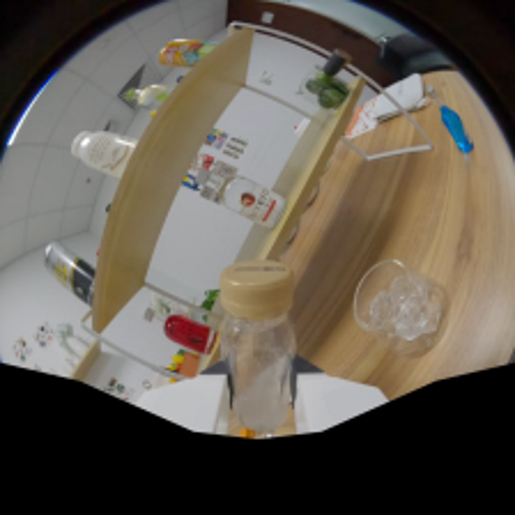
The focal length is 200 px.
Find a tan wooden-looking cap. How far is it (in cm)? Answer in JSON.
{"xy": [260, 288], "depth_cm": 7.3}
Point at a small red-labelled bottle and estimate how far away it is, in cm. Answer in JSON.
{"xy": [191, 334], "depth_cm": 23.0}
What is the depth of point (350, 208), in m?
0.377
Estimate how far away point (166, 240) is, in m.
1.974
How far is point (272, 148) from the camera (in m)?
1.837
